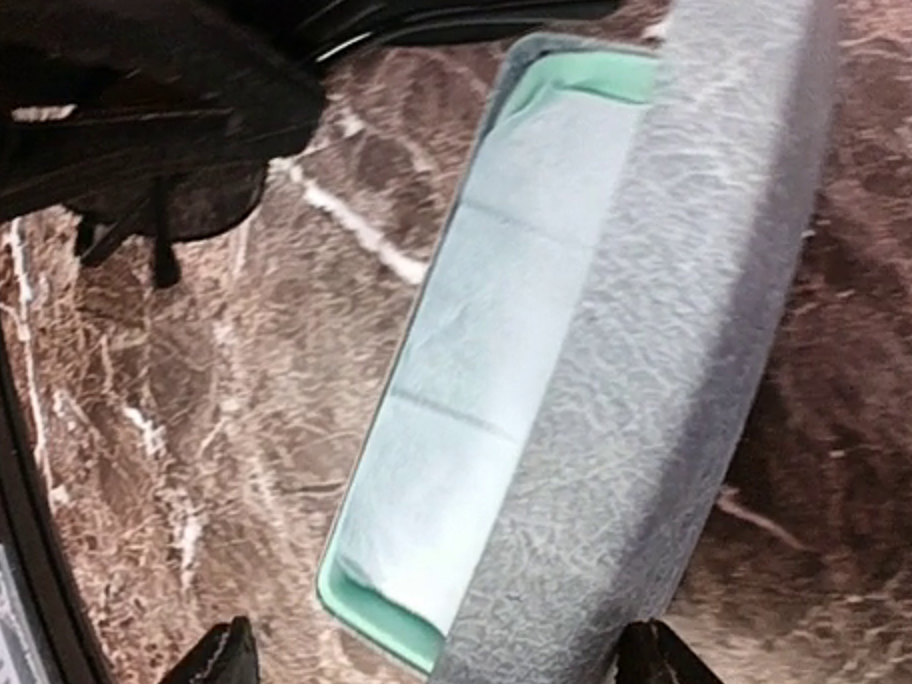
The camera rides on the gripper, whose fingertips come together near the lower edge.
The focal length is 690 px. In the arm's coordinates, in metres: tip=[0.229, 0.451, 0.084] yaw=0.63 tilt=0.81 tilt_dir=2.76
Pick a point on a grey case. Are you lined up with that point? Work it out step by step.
Grey case: pixel (669, 339)
Spot straight below the gripper: (581, 582)
Gap right in the image ≈ 0.037 m
Gap up in the image ≈ 0.044 m
Image right, in the arm's axes = (cos(yaw), sin(yaw)) = (cos(0.63), sin(0.63)) = (0.808, 0.589)
Image up, in the arm's axes = (-sin(yaw), cos(yaw)) = (-0.589, 0.808)
Move = gap right × image right + gap up × image up = 0.037 × (0.808, 0.589) + 0.044 × (-0.589, 0.808) = (0.004, 0.057) m
Goal = tip + move = (0.229, 0.451) + (0.004, 0.057) = (0.233, 0.508) m
Distance to move = √(0.004² + 0.057²) = 0.057 m
Lined up (within 0.02 m)? 0.057 ≥ 0.02, so no
